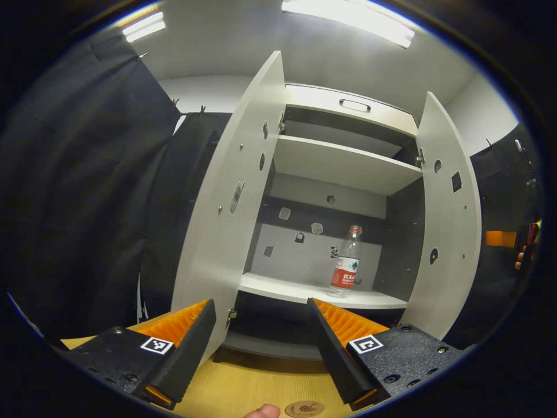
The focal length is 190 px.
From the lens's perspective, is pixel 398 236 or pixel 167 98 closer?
pixel 398 236

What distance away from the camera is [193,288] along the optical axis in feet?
0.548

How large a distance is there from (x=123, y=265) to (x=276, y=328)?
0.763 metres

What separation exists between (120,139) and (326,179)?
0.921 metres

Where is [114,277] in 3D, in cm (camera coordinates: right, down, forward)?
(-75.2, 36.2, 55.1)

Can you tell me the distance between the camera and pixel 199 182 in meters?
0.896

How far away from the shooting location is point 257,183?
36.5cm

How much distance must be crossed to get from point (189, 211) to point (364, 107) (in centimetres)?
93.6

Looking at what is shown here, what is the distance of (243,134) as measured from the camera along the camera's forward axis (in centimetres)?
23.2

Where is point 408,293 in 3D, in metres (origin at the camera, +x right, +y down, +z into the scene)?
(0.382, 0.268, 0.381)

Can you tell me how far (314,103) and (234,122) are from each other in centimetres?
44.7

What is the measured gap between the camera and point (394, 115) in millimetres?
498

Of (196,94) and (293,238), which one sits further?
(196,94)

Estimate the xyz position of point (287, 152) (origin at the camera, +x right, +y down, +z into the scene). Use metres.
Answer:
(0.031, -0.203, 0.562)

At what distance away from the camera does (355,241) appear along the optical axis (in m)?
0.470

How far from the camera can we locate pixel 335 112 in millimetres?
508

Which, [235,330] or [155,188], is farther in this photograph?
[155,188]

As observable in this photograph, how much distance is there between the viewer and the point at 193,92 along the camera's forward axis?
1211 mm

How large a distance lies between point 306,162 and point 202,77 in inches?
68.20

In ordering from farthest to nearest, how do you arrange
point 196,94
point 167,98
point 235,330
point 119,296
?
point 196,94, point 167,98, point 119,296, point 235,330

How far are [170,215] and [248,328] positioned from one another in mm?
716

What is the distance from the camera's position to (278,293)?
38.6cm

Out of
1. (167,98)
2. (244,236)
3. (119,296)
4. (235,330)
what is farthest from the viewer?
(167,98)
